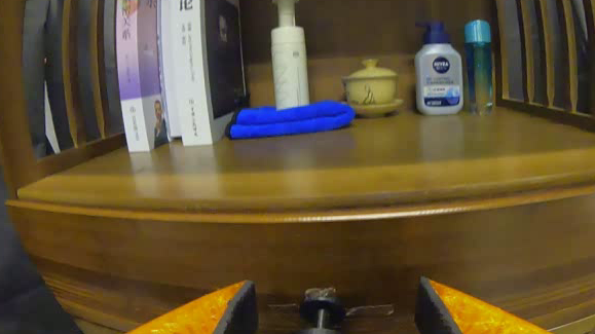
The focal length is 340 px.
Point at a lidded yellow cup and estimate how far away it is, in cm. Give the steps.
Position in the image: (371, 84)
Endpoints: (343, 93), (398, 84)
Apparent size = sqrt((398 - 343)^2 + (93 - 84)^2) = 56 px
Real size: about 7.1 cm
Distance from the camera = focal length * real size / apparent size = 340 * 7.1 / 56 = 43.1 cm
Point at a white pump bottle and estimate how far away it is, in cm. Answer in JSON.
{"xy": [289, 51], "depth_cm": 38.5}
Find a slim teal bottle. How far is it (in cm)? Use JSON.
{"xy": [479, 66], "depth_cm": 40.2}
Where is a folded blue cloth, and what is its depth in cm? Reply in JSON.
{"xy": [293, 117], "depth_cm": 35.1}
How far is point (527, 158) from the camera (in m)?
0.214
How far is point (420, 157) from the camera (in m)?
0.236
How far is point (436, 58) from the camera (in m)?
0.396
